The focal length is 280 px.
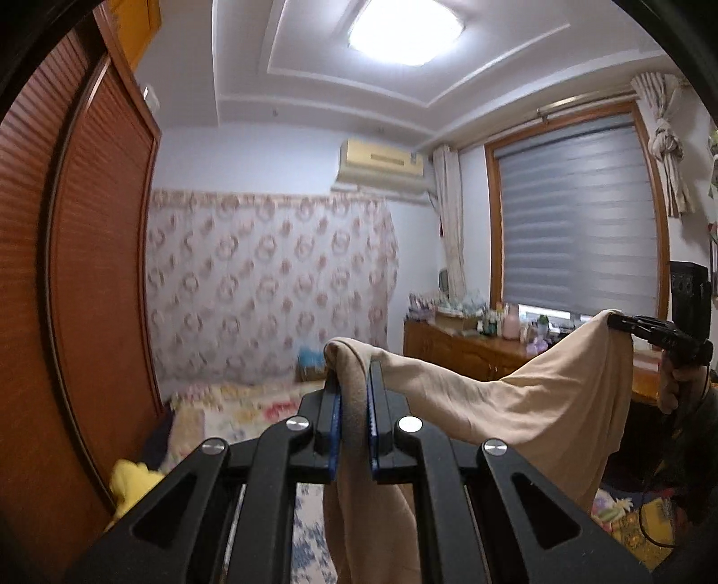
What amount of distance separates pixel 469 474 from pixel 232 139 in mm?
2542

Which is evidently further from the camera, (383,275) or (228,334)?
(383,275)

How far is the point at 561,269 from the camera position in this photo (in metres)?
1.593

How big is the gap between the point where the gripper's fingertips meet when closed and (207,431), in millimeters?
1213

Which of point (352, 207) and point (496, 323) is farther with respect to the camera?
point (352, 207)

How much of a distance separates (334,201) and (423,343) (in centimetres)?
148.1

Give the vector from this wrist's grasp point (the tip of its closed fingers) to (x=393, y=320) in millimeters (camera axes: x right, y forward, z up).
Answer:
(358, 2515, -174)

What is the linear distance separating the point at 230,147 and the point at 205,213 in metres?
0.609

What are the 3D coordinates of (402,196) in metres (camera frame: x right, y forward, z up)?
(0.451, 2.551, 1.000)

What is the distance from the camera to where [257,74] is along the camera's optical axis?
1.330 metres

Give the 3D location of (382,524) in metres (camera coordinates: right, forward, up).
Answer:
(0.010, 0.082, -0.090)

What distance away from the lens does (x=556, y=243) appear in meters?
1.610

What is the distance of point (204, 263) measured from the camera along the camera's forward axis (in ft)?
6.282

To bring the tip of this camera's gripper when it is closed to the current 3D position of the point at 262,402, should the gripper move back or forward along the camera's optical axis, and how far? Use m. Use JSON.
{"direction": "forward", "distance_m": 1.250}

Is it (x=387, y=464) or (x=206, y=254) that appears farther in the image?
(x=206, y=254)

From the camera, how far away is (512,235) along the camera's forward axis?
198.9 cm

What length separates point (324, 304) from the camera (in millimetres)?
2355

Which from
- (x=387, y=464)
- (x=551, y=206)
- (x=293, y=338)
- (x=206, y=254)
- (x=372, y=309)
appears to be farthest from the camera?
(x=372, y=309)

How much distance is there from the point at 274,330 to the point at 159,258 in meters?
1.141

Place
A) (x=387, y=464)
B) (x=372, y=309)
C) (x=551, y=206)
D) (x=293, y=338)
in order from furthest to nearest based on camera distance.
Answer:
1. (x=372, y=309)
2. (x=293, y=338)
3. (x=551, y=206)
4. (x=387, y=464)

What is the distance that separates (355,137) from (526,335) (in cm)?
224.3

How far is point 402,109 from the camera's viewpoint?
73.76 inches

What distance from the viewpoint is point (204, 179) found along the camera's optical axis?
1.842 metres

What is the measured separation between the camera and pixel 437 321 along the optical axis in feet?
7.351

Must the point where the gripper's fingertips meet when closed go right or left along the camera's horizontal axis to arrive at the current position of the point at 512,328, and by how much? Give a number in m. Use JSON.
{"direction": "right", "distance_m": 1.161}

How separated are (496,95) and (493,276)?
1.511m

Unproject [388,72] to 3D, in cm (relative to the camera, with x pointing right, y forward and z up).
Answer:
(21.7, 141.3, 154.5)
